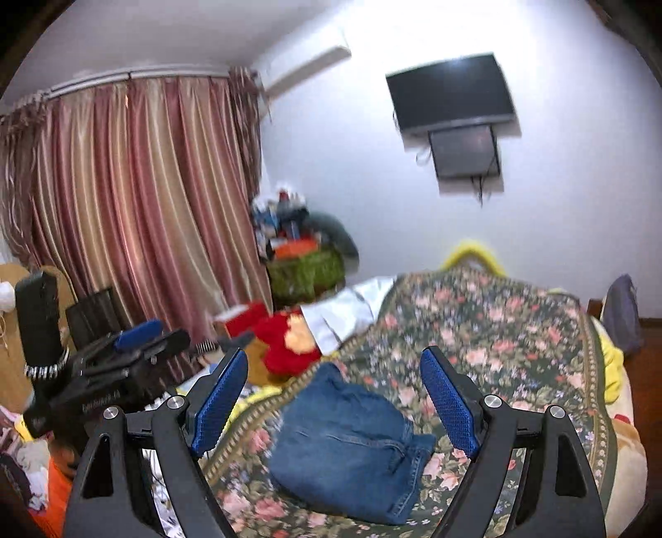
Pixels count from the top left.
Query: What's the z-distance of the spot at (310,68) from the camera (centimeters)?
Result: roughly 147.2 cm
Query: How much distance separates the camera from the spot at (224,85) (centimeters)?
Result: roughly 168.7 cm
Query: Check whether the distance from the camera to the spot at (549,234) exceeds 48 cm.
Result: yes
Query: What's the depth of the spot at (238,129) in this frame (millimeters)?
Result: roughly 1855 mm
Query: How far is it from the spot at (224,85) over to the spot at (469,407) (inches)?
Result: roughly 104.7 in
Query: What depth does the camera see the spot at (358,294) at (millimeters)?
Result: roughly 1022 mm
